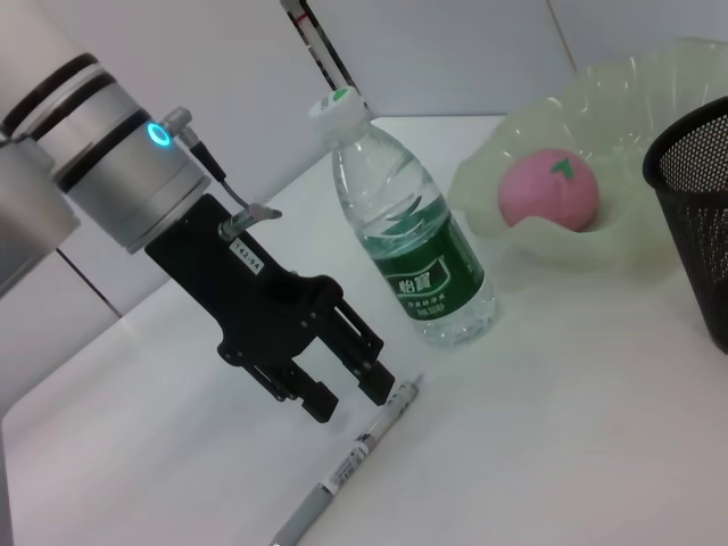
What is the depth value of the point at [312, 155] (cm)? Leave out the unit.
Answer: 96.1
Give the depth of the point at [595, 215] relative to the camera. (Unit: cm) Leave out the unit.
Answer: 49.3
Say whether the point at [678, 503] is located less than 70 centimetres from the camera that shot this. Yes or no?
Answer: yes
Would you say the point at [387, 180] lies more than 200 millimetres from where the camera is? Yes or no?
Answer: yes
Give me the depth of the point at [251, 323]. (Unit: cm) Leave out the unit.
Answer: 38.1
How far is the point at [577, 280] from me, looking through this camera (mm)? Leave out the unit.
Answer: 457
